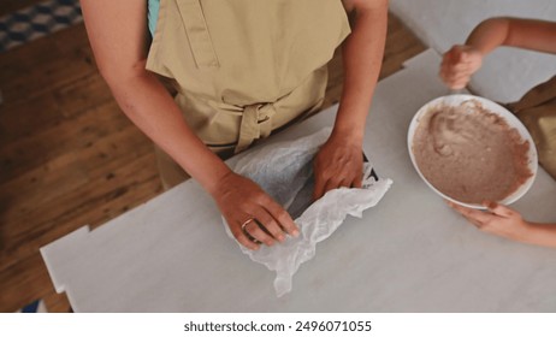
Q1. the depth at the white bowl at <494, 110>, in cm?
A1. about 132.8 centimetres

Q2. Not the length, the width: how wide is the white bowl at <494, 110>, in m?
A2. about 0.250 metres

